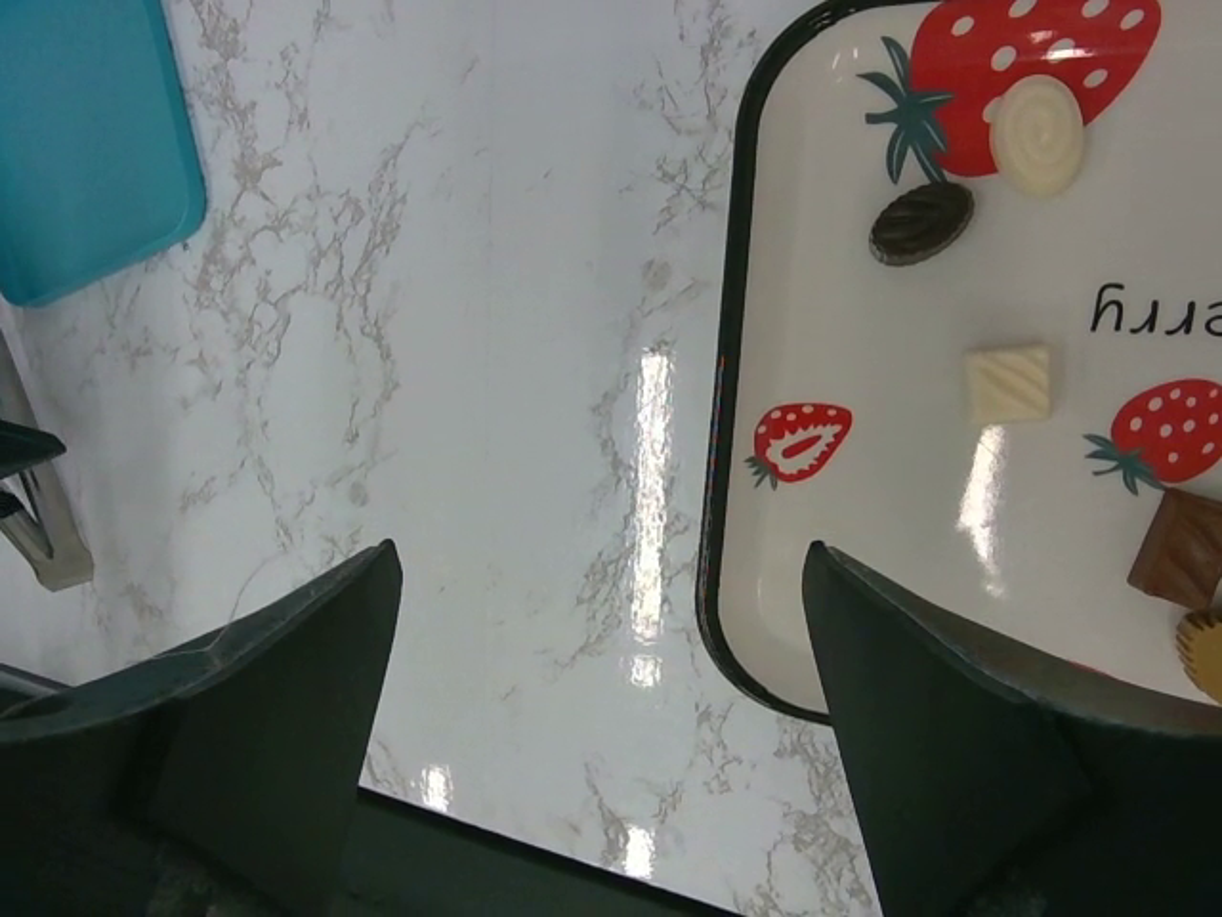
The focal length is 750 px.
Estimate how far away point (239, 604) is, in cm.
43.7
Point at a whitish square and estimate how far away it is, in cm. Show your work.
Location: (1007, 381)
Endpoints: (1006, 350), (1013, 421)
Size in the image = sqrt((1013 - 1006)^2 + (421 - 350)^2) = 71 px
Real size: about 2.4 cm
Distance = focal length * real size / size in the image = 750 * 2.4 / 71 = 25.4 cm
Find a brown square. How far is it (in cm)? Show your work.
Location: (1177, 568)
Endpoints: (1167, 599), (1203, 498)
Size in the image = sqrt((1203 - 1167)^2 + (599 - 498)^2) = 107 px
Real size: about 3.4 cm
Distance = focal length * real size / size in the image = 750 * 3.4 / 107 = 23.8 cm
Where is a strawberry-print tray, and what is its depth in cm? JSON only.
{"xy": [850, 444], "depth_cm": 28.6}
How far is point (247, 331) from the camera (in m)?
0.41
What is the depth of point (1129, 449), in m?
0.25
